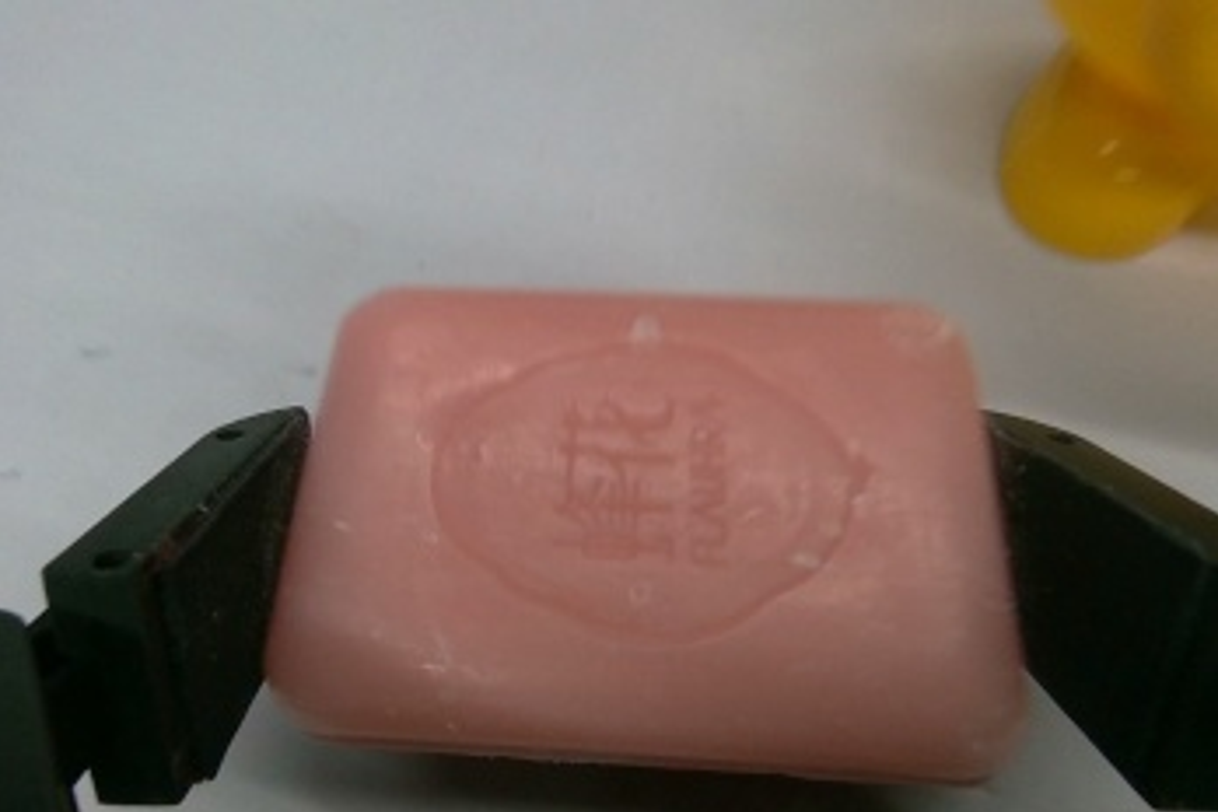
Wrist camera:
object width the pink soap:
4.6cm
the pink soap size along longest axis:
7.0cm
